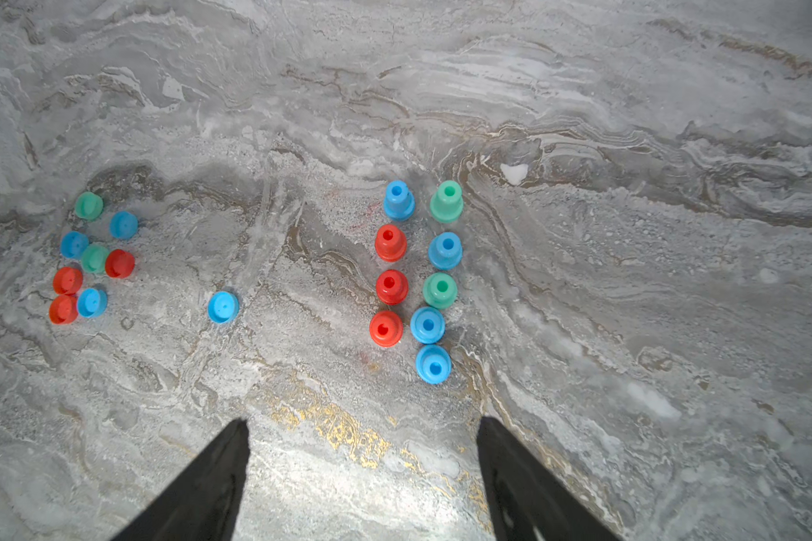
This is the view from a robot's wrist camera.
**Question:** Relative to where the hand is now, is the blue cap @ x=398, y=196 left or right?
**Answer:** right

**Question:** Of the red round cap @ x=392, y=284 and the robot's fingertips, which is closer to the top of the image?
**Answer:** the red round cap @ x=392, y=284

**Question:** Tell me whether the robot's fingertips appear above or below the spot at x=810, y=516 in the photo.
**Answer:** above

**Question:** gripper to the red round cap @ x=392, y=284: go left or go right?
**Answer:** right

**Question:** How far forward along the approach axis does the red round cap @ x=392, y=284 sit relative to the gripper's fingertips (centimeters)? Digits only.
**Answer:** 13.4

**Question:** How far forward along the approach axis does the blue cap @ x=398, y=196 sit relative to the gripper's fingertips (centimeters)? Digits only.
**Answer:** 16.3

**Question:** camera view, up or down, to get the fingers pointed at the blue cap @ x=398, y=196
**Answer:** up

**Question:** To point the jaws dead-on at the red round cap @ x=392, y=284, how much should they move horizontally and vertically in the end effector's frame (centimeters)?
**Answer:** right: 1.8 and down: 2.6

